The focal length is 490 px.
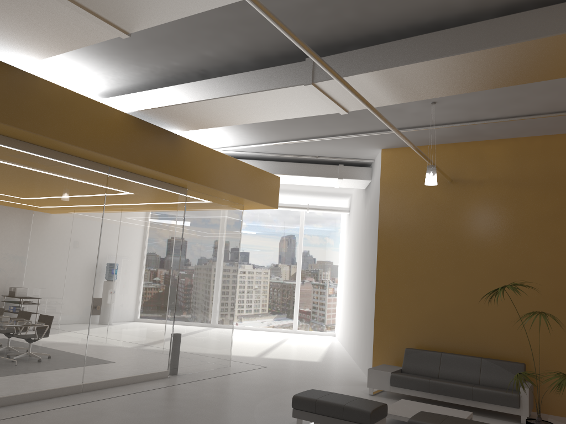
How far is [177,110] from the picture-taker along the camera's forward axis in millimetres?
6916

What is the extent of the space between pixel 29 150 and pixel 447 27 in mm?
5255

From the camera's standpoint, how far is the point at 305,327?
677 inches

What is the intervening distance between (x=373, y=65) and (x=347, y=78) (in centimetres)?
33

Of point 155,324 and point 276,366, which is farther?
point 276,366

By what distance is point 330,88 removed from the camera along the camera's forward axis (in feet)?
18.7

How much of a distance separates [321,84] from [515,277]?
16.3 feet

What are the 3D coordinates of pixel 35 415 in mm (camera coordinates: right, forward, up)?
(-2878, 5703, -2376)

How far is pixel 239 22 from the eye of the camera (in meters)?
5.33

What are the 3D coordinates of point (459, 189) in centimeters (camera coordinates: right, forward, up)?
(318, 885, 40)

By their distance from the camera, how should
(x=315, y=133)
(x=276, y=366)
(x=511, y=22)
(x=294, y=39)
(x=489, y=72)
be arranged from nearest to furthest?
(x=294, y=39) → (x=511, y=22) → (x=489, y=72) → (x=315, y=133) → (x=276, y=366)

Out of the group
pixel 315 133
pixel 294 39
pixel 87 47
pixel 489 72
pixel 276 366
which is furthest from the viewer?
pixel 276 366

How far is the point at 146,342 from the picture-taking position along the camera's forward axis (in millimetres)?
7961

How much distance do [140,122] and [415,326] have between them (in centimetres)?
587

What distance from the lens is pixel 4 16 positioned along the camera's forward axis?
15.6 ft

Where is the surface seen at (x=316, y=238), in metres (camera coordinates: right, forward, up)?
(1.20, 17.62, -0.94)

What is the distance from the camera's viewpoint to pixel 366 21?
5.13m

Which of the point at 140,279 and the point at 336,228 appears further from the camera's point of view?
the point at 336,228

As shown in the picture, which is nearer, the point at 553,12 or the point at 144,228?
the point at 553,12

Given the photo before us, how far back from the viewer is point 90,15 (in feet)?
15.1

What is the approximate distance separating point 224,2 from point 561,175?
645 cm

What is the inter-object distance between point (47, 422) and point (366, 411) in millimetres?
3563

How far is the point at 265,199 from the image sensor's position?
1008 centimetres
